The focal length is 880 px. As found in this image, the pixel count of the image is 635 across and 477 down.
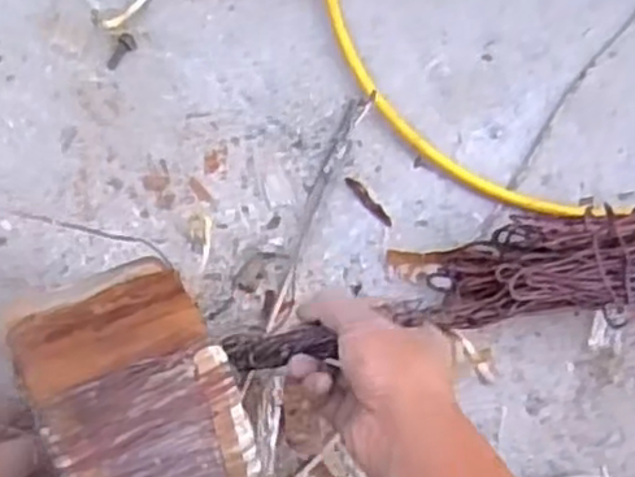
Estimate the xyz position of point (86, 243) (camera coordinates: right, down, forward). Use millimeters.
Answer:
(-154, 3, 579)

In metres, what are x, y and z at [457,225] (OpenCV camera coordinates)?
(0.099, -0.007, 0.656)

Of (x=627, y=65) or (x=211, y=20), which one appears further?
(x=627, y=65)

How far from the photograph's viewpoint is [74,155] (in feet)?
1.929

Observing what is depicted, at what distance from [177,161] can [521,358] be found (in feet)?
0.923

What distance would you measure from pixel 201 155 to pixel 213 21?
93 millimetres

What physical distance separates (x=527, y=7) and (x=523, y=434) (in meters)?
0.314

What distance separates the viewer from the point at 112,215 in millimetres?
585

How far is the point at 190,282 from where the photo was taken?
1.943 feet

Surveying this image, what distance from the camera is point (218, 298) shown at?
1.959 feet

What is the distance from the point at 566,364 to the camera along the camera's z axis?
2.165 feet

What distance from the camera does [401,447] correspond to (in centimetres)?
42.2

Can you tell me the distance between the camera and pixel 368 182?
64.1cm

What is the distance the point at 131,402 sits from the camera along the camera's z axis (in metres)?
0.410

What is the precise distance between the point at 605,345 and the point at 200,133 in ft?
1.099

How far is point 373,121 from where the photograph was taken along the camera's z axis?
2.130 feet

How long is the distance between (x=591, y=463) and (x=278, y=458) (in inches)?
9.29

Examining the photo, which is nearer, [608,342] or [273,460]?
[273,460]

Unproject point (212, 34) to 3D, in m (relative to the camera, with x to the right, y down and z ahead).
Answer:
(-0.074, -0.138, 0.629)

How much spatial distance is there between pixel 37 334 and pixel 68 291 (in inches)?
1.36
